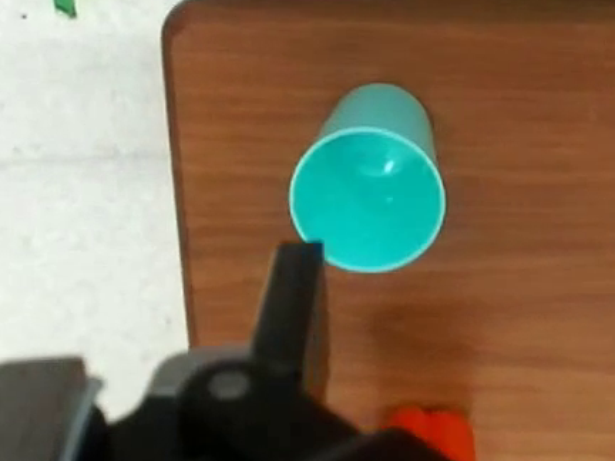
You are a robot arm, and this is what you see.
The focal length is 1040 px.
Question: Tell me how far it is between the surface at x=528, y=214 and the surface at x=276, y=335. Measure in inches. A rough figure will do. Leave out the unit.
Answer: 11

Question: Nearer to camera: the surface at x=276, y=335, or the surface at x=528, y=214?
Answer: surface at x=276, y=335

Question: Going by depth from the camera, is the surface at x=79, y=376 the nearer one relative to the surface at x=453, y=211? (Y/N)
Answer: Y.

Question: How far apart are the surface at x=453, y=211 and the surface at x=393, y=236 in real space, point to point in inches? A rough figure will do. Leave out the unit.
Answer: 3

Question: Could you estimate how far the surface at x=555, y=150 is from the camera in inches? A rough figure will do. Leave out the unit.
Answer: 15

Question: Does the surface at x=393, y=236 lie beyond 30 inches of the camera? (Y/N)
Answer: N.

